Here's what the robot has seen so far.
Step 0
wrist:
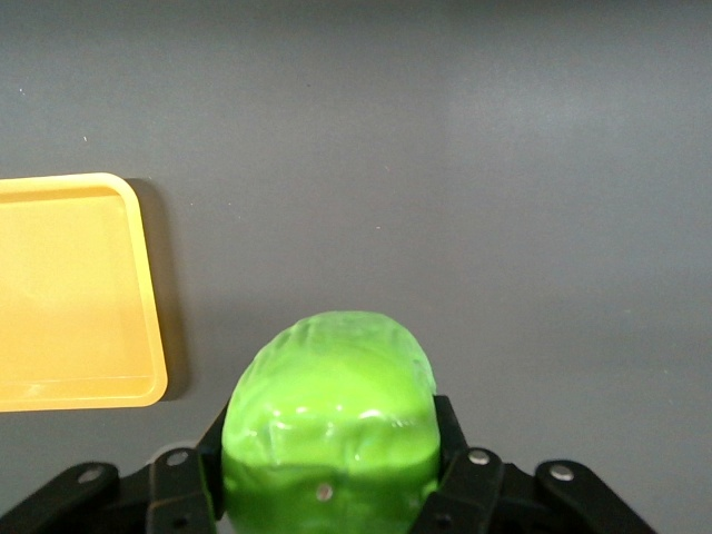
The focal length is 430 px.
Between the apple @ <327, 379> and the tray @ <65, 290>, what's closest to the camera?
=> the apple
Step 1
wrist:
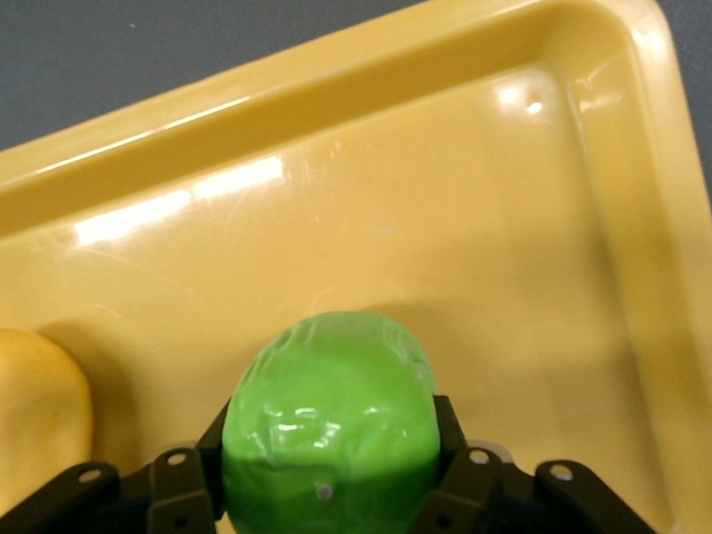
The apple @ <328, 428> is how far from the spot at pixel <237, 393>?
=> 3.0 cm
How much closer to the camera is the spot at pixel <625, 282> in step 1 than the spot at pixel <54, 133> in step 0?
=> 28.8 cm
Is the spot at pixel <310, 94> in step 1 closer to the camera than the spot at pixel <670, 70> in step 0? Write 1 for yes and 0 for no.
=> 1
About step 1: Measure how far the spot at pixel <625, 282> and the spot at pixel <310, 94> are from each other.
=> 14.8 cm
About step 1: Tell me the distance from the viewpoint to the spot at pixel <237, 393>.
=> 11.7 cm
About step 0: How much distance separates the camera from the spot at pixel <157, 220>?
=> 48.0 cm
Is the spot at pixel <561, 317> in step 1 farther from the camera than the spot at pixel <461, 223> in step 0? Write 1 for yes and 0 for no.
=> 0
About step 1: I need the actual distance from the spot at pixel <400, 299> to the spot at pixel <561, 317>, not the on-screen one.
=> 6.9 cm
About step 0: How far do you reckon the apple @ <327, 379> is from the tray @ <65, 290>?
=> 51.6 cm
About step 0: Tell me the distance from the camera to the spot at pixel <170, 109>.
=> 45.4 cm
